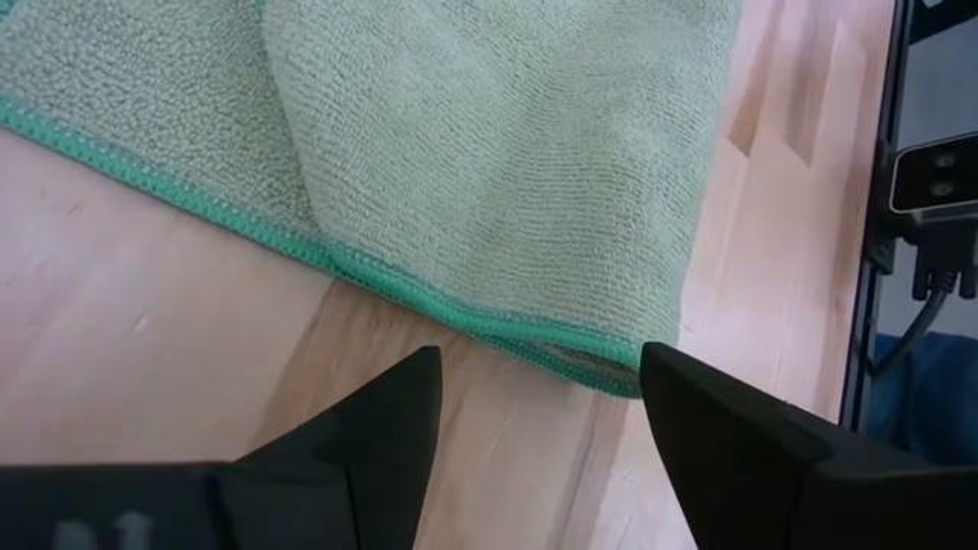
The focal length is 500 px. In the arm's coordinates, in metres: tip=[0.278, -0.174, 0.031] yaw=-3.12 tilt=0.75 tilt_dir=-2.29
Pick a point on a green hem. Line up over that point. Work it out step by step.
Green hem: pixel (505, 329)
Going straight down, the gripper lands at: (460, 367)
Offset right in the image ≈ 0.003 m
Offset up in the image ≈ 0.010 m
Image right, in the arm's axes = (cos(yaw), sin(yaw)) = (cos(-3.12), sin(-3.12)) = (-1.000, -0.022)
Image up, in the arm's axes = (-sin(yaw), cos(yaw)) = (0.022, -1.000)
Move = offset right × image right + offset up × image up = 0.003 × (-1.000, -0.022) + 0.010 × (0.022, -1.000) = (-0.003, -0.010) m
New position = tip + move = (0.278, -0.174) + (-0.003, -0.010) = (0.275, -0.184) m
Distance to move = √((-0.003)² + (-0.010)²) = 0.010 m
Lined up already (within 0.02 m)? 0.010 < 0.02, so yes
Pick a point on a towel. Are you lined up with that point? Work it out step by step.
Towel: pixel (453, 145)
Going straight down, the gripper lands at: (460, 367)
Offset right in the image ≈ -0.009 m
Offset up in the image ≈ 0.061 m
Image right, in the arm's axes = (cos(yaw), sin(yaw)) = (cos(-3.12), sin(-3.12)) = (-1.000, -0.022)
Image up, in the arm's axes = (-sin(yaw), cos(yaw)) = (0.022, -1.000)
Move = offset right × image right + offset up × image up = -0.009 × (-1.000, -0.022) + 0.061 × (0.022, -1.000) = (0.010, -0.061) m
New position = tip + move = (0.278, -0.174) + (0.010, -0.061) = (0.288, -0.235) m
Distance to move = √(0.010² + (-0.061)²) = 0.062 m
Lined up (within 0.02 m)? 0.062 ≥ 0.02, so no
